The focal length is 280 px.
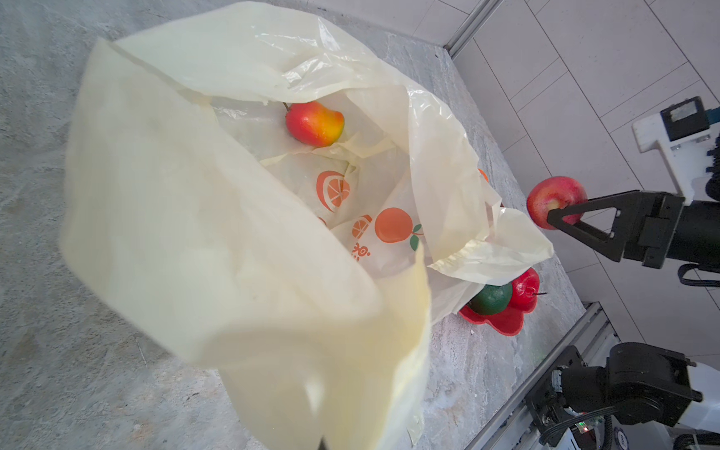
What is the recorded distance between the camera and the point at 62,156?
24.1cm

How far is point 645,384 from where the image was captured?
350mm

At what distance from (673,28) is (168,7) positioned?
33.36 inches

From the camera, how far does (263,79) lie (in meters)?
0.220

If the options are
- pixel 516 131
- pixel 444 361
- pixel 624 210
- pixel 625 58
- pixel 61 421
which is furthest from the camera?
pixel 516 131

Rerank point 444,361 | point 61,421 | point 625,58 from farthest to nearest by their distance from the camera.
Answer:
point 625,58
point 444,361
point 61,421

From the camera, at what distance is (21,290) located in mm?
193

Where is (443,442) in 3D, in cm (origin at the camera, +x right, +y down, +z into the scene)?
(10.1, 24.7, 32.6)

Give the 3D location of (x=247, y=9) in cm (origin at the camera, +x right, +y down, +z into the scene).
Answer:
(-8.3, -14.7, 21.2)

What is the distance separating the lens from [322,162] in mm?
389

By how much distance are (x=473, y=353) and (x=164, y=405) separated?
0.384m

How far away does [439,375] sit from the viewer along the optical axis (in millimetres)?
361

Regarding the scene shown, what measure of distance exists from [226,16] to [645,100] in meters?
0.774

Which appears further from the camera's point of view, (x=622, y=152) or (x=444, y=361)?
(x=622, y=152)

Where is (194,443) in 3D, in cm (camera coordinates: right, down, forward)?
(-13.4, 16.5, 20.9)

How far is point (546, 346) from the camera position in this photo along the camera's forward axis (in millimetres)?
514

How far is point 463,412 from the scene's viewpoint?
359 mm

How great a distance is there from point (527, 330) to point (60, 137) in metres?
0.674

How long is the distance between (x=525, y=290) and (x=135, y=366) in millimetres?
483

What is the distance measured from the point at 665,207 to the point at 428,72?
20.84 inches

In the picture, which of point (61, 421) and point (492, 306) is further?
point (492, 306)

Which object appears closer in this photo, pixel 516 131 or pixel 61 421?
pixel 61 421

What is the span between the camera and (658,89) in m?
0.585
